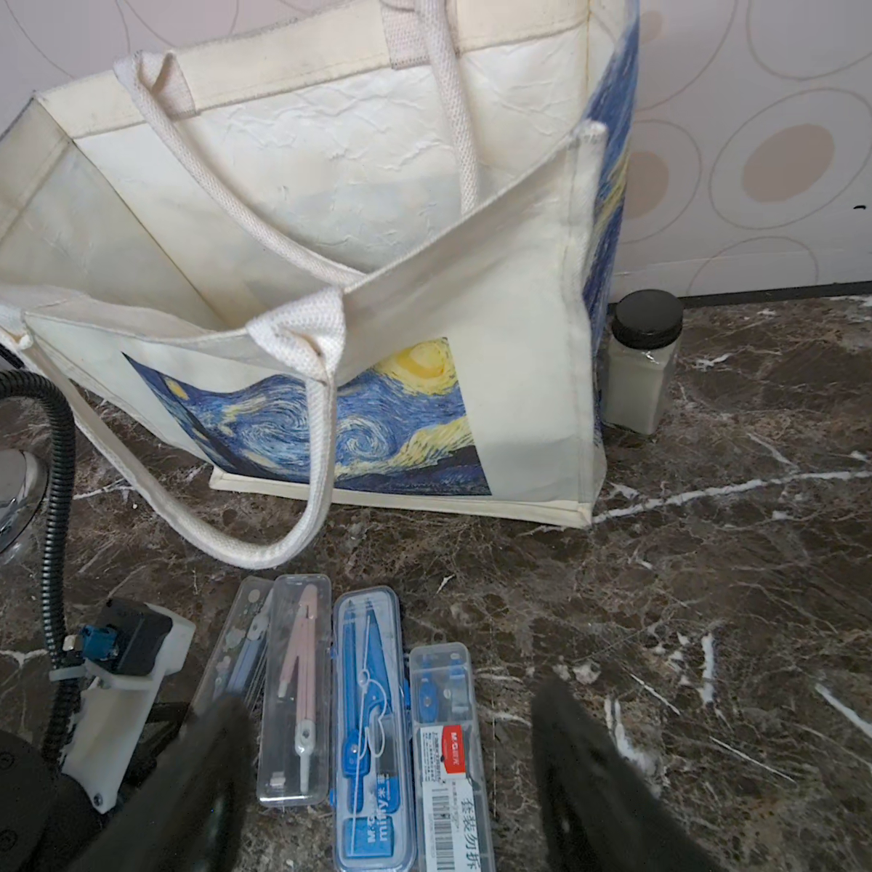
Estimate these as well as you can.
Distance from the claw tips to the jar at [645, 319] is estimated at 313 mm.
For the fingertips to be even with the barcode label at [446, 788], the arm must advance 107 mm.
Measured in the wrist cam image, the canvas bag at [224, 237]'s vertical distance from the end effector's aim line is 45 mm up.
